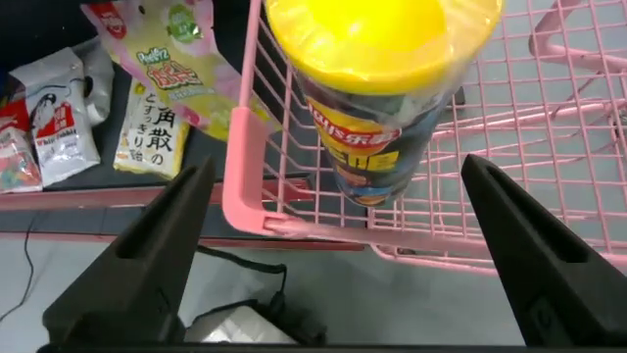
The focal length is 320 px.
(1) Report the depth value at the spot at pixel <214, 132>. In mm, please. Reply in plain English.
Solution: The camera sees the spot at pixel <214, 132> at a depth of 449 millimeters.
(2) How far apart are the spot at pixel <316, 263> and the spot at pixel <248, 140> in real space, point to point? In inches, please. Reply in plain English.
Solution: Going straight from the spot at pixel <316, 263> to the spot at pixel <248, 140> covers 30.3 inches.
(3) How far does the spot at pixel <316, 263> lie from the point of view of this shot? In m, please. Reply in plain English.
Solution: From where the picture was taken, the spot at pixel <316, 263> is about 0.931 meters away.
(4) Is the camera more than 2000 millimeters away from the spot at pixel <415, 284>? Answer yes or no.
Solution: no
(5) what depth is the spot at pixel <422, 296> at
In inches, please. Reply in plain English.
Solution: Relative to the camera, the spot at pixel <422, 296> sits at a depth of 32.2 inches.
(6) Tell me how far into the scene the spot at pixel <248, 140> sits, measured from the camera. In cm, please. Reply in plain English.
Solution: The spot at pixel <248, 140> has a depth from the camera of 21.2 centimeters.
